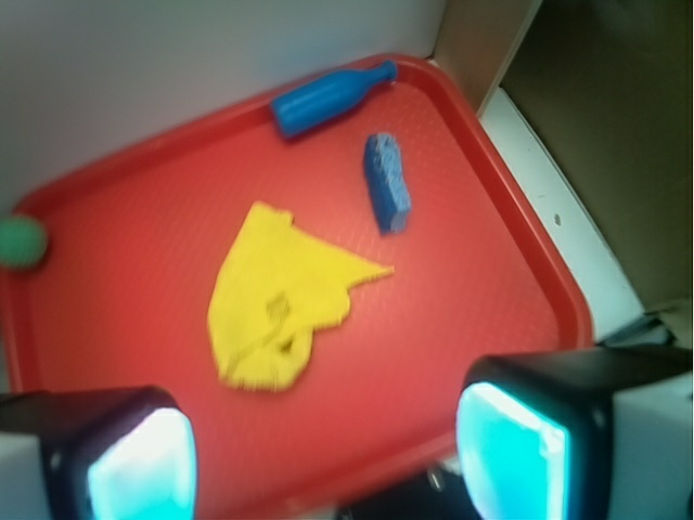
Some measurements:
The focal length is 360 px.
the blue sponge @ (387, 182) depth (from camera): 25.7 cm
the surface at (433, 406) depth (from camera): 24.2 cm
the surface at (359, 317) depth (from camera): 26.0 cm
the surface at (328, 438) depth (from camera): 24.0 cm
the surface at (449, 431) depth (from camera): 23.0 cm
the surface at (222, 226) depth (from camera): 28.3 cm
